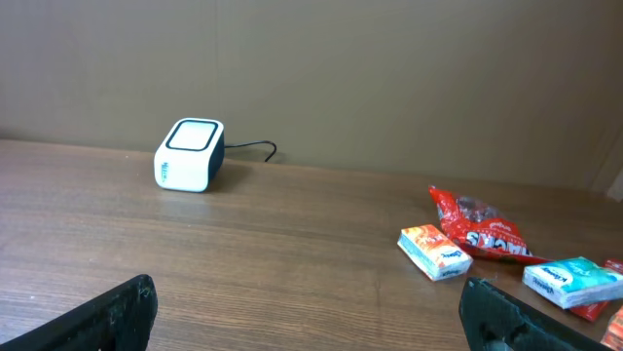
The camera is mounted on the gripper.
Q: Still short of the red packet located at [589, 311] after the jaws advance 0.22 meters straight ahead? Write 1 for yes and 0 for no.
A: 0
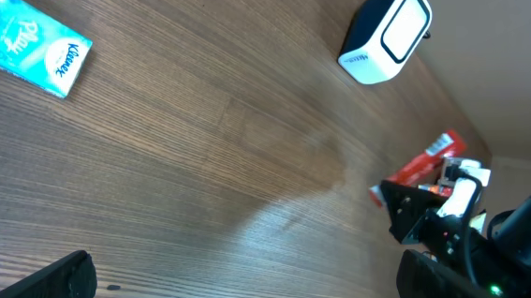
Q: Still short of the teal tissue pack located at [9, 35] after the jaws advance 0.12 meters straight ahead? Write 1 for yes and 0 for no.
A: 1
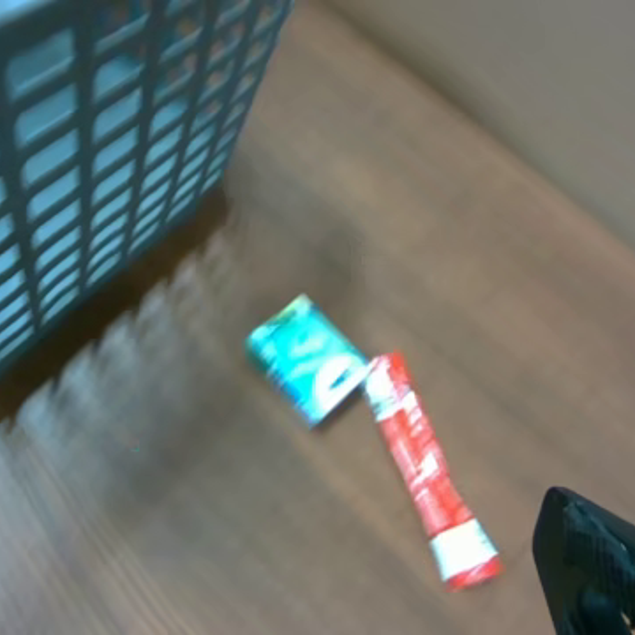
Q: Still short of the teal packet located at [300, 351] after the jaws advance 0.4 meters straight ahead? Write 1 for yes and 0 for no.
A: 0
